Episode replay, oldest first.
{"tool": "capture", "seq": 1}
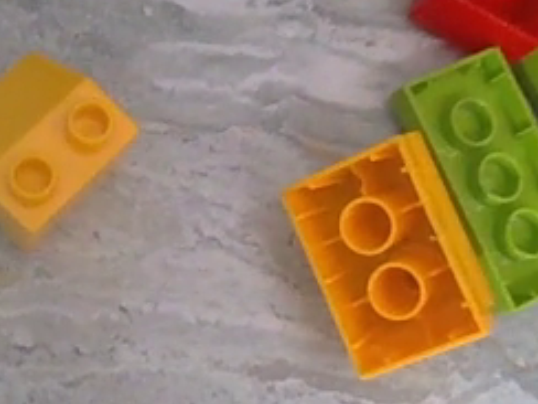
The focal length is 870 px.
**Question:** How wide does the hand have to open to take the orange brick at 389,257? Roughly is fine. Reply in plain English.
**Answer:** The width across the orange brick at 389,257 works out to 3 cm.

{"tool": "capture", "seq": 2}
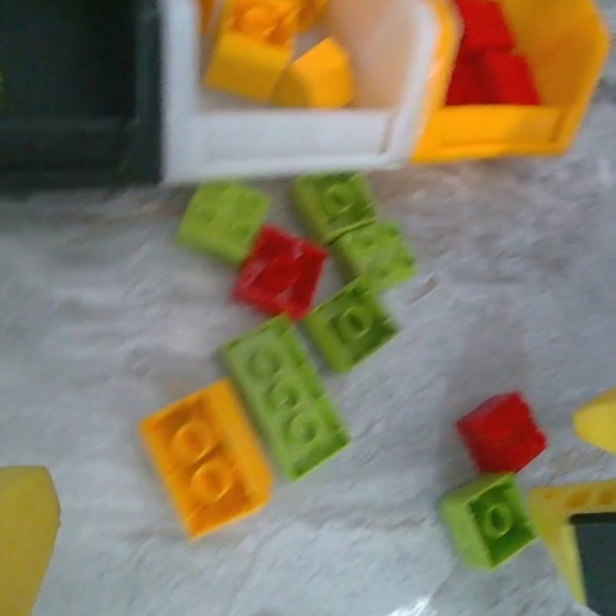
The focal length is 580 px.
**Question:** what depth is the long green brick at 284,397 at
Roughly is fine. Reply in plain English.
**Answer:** Measured from the camera, the long green brick at 284,397 is 25 cm away.

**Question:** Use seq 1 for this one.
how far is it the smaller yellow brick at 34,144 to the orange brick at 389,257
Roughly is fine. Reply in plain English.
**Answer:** Going straight from the smaller yellow brick at 34,144 to the orange brick at 389,257 covers 8 cm.

